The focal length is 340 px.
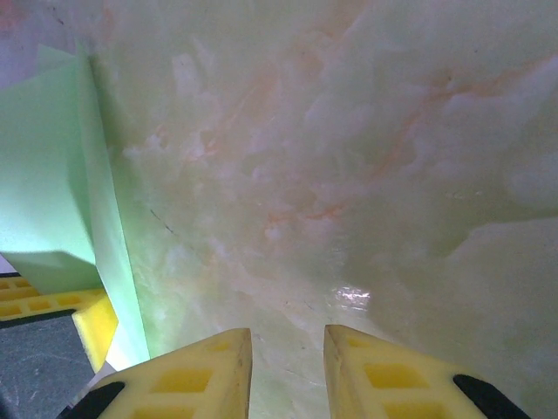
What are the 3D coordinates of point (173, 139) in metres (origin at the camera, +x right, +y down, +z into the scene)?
(-0.044, -0.029, 0.138)

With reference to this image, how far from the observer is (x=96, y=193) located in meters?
0.168

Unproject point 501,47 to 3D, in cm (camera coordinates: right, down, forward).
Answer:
(4.2, -3.1, 6.4)

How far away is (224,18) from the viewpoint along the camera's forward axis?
10.4 centimetres

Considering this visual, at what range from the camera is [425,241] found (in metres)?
0.083

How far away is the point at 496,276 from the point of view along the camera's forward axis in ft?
0.245

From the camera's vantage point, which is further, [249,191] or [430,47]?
[249,191]

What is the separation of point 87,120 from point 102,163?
0.022 metres

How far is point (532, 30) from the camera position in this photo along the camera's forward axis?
0.060 m

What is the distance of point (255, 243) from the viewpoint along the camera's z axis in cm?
12.2

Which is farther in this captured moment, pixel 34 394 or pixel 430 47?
pixel 34 394

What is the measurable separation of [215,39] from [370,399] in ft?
0.354

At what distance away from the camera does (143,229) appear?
0.174m

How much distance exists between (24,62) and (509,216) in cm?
28.0

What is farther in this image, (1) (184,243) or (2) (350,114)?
(1) (184,243)

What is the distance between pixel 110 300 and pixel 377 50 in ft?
0.554

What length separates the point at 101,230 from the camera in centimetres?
17.2

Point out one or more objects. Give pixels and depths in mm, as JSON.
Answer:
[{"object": "marbled bench", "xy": [366, 157], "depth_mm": 87}]
